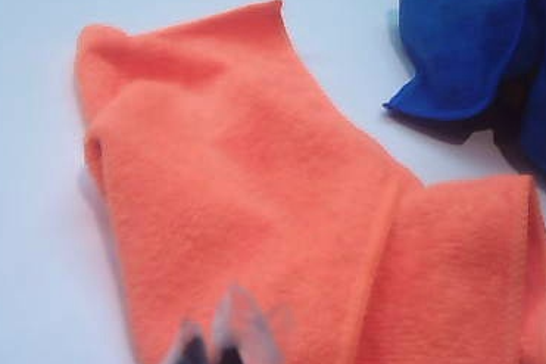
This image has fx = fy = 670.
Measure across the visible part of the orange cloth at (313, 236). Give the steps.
True size ≈ 14.7 cm
Edges: (119, 257), (539, 212)
Apparent size = √((539 - 119)² + (257 - 212)²) = 422 px
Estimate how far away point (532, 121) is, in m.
0.332
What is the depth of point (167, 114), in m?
0.301
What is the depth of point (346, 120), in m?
0.344
